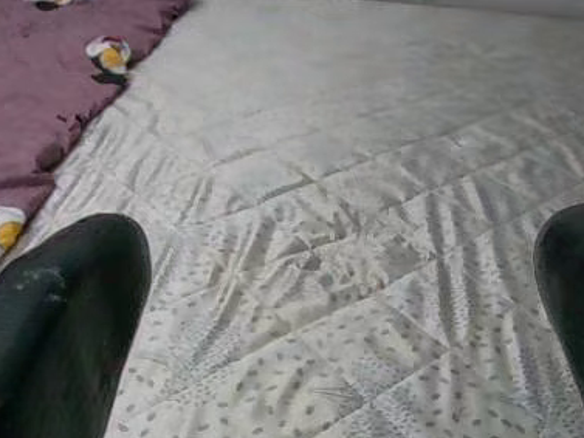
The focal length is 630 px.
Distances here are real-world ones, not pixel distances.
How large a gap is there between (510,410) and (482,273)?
17.1 centimetres

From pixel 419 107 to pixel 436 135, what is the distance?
0.088 meters

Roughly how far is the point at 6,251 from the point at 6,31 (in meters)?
0.563

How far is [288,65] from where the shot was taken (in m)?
1.052

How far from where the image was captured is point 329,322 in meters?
0.573

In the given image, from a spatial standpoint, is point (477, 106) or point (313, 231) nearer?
point (313, 231)

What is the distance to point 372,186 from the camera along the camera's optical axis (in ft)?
2.503

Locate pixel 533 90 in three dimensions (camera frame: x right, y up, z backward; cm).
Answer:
(39.8, 21.2, -102.4)

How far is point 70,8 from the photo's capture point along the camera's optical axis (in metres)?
1.141

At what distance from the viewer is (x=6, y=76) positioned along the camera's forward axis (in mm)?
920

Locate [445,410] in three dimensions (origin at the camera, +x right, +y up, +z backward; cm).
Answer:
(12.2, -15.3, -49.8)

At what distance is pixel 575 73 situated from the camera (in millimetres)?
1089

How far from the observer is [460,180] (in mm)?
785

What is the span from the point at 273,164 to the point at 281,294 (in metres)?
0.242

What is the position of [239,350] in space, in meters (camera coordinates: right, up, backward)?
(-0.045, -0.114, -0.544)

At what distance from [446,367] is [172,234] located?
0.315 meters

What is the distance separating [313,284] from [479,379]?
17.9 cm

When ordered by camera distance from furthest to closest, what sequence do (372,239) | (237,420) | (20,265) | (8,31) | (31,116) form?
(8,31) → (31,116) → (372,239) → (237,420) → (20,265)

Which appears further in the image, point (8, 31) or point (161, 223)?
point (8, 31)

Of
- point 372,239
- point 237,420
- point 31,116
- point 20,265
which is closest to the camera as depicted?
point 20,265

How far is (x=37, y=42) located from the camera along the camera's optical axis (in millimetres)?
1002

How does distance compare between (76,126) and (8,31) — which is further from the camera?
(8,31)

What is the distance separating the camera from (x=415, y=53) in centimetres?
112.7
